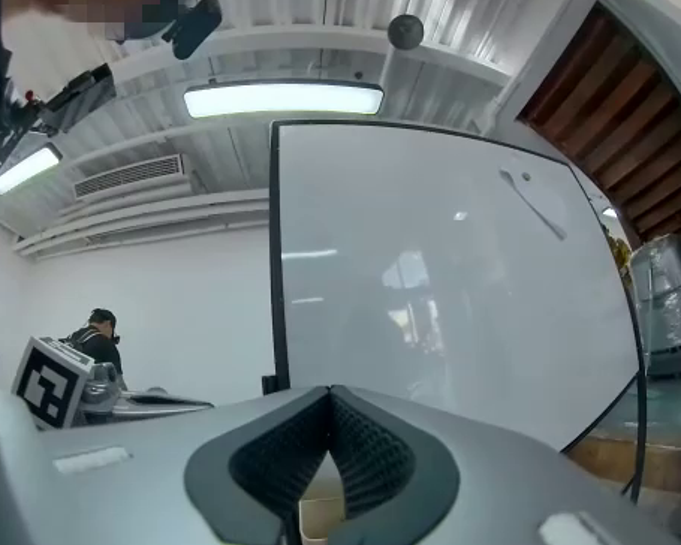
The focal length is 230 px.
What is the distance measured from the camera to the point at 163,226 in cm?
215.8

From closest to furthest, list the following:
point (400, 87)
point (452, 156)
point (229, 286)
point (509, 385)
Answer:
point (509, 385)
point (452, 156)
point (400, 87)
point (229, 286)

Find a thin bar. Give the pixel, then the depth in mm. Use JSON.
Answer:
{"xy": [530, 205], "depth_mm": 530}

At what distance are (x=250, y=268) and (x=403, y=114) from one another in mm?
2002

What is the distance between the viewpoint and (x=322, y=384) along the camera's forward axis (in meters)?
0.315

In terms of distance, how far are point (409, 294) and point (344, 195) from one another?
0.230 m

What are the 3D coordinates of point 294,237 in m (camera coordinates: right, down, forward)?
(-0.082, -0.063, 0.393)

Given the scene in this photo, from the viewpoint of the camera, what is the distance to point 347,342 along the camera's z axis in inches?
13.53

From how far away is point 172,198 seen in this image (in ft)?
6.006

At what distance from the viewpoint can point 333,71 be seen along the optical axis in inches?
49.85

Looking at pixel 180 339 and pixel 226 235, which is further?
pixel 226 235

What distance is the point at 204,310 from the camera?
6.422 ft

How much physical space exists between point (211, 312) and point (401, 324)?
6.902 feet

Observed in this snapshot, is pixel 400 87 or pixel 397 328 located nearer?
pixel 397 328

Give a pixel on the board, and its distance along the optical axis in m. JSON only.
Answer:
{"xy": [449, 285], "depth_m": 0.407}

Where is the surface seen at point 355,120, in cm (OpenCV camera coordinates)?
(4.3, -40.8, 54.3)

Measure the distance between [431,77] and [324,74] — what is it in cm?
80.1

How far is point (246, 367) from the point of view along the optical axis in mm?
1825

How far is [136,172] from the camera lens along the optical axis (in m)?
1.511
